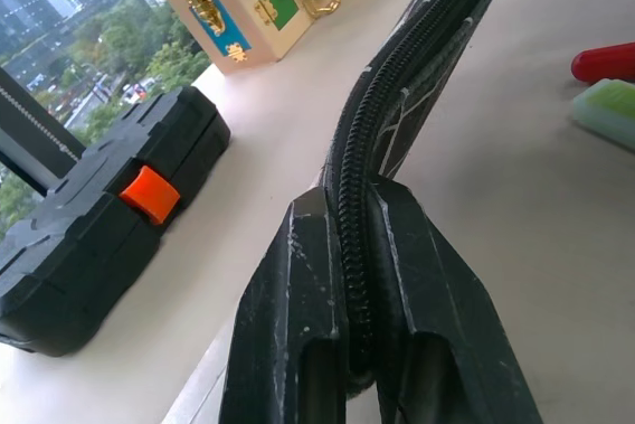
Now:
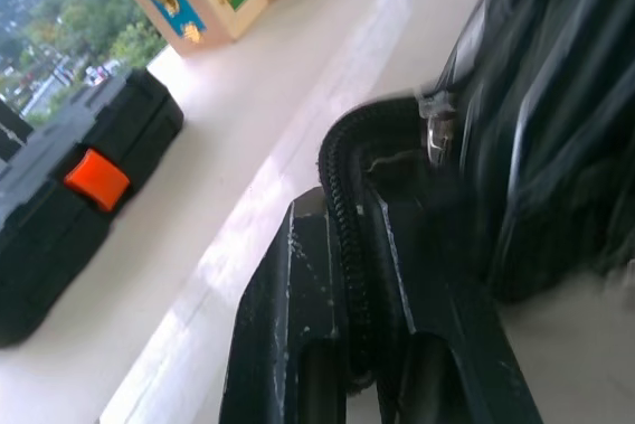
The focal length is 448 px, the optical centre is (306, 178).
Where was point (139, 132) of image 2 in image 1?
[189, 148]
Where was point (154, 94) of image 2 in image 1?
[204, 111]
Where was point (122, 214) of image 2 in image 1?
[172, 228]
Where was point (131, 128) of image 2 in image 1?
[182, 144]
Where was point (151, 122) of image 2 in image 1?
[200, 138]
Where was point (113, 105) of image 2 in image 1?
[165, 122]
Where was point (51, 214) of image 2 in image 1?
[108, 226]
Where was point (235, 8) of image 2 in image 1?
[279, 28]
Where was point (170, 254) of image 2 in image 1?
[223, 268]
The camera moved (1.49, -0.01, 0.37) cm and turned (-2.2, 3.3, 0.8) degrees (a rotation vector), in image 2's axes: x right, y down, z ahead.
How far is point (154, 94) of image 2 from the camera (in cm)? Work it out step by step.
Match in image 1: (204, 111)
Lens distortion: small
Corrected for the turn = (204, 111) rotated by (2.2, -3.3, -0.8) degrees = (175, 94)
Shift in x = 175 - 154 = 21 px
Pixels from centre = 175 - 306 = -131 px
Depth = (focal length × move right - pixels from centre × move ahead) / shift = (448 × 1.49 - (-131) × 0.37) / 21 = (667.52 - (-48.47)) / 21 = 715.99 / 21 = 34.1 cm
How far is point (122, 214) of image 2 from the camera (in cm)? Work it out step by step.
Match in image 1: (172, 228)
Lens distortion: small
Corrected for the turn = (172, 228) rotated by (2.2, -3.3, -0.8) degrees = (145, 214)
Shift in x = 145 - 122 = 23 px
Pixels from centre = 145 - 306 = -161 px
Depth = (focal length × move right - pixels from centre × move ahead) / shift = (448 × 1.49 - (-161) × 0.37) / 23 = (667.52 - (-59.57)) / 23 = 727.09 / 23 = 31.6 cm
